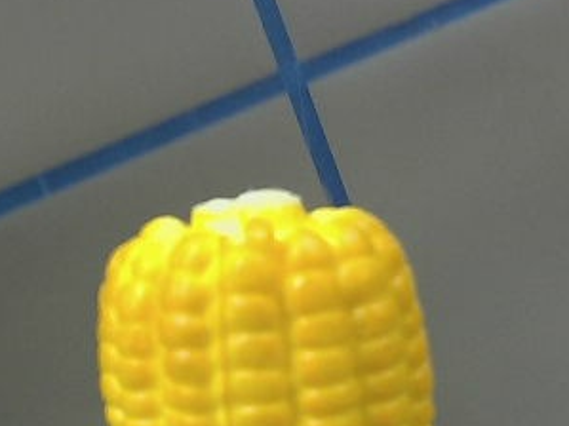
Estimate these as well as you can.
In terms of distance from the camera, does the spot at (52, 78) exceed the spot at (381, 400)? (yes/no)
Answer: yes
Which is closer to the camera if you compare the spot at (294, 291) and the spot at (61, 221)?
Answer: the spot at (294, 291)
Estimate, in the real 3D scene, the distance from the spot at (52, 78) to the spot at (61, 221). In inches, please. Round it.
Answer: 2 inches
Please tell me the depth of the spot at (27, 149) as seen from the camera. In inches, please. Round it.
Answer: 14 inches
